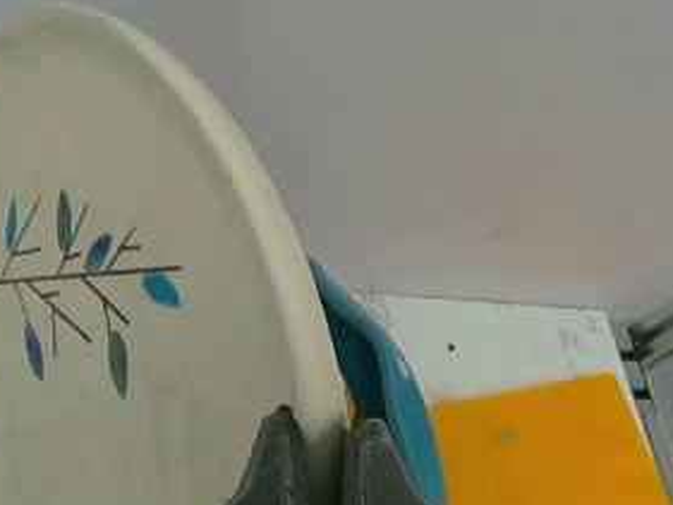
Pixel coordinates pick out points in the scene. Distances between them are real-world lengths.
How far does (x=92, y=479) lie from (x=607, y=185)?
1.202 ft

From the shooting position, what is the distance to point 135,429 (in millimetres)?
190

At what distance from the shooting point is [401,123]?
1.355ft

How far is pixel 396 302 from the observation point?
0.567 meters

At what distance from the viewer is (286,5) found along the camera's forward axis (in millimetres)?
336

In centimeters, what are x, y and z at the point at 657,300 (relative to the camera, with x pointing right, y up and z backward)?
(22.8, -3.4, -66.1)

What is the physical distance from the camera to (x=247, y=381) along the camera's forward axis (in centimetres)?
16.2

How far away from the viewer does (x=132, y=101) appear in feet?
0.621

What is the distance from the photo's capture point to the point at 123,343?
194mm

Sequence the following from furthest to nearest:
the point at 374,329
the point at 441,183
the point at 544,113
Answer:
the point at 441,183 > the point at 544,113 > the point at 374,329

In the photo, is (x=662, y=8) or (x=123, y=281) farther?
(x=662, y=8)

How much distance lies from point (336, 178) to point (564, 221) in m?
0.153

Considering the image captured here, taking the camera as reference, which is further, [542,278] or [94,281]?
[542,278]

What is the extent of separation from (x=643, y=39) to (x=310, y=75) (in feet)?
0.458

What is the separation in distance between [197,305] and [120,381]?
32 mm

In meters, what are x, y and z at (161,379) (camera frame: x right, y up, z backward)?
(-0.034, -0.025, -0.184)

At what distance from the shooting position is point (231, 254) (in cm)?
16.4

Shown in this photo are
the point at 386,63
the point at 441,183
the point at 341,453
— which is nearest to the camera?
the point at 341,453

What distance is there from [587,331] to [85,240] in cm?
49.4

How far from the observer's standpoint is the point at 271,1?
1.092ft

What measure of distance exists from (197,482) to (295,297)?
5.4 centimetres

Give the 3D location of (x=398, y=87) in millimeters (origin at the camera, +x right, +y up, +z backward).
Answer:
(26, 68, -390)
